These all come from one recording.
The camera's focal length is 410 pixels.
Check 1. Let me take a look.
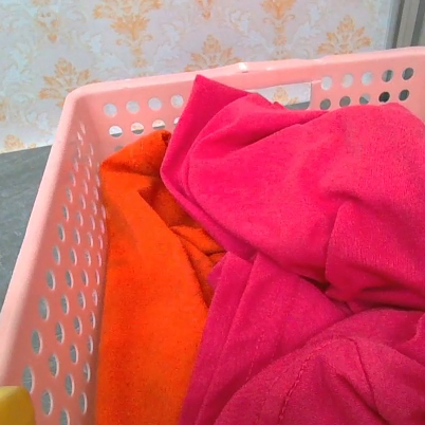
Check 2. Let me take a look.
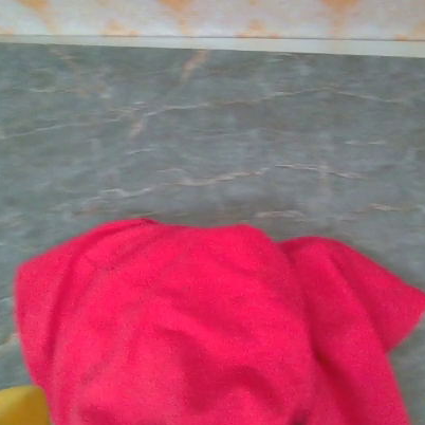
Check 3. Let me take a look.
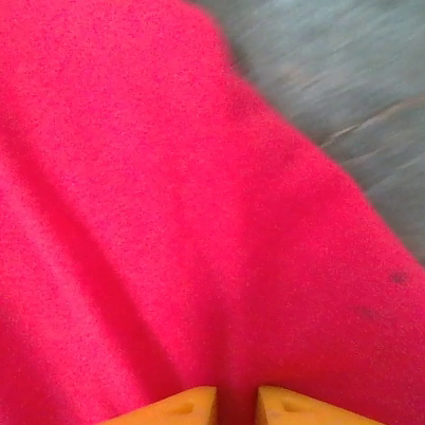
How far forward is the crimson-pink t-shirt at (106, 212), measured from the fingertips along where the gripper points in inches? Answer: 0.7
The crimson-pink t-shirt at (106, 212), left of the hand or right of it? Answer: left
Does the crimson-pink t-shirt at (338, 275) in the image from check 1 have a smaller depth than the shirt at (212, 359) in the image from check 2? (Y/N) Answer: Y.
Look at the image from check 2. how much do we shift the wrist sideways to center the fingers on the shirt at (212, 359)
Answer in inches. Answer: 0.6 left
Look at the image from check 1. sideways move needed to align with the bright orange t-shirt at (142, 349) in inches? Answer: 1.6 left
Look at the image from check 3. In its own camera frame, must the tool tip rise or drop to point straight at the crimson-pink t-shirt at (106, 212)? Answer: up
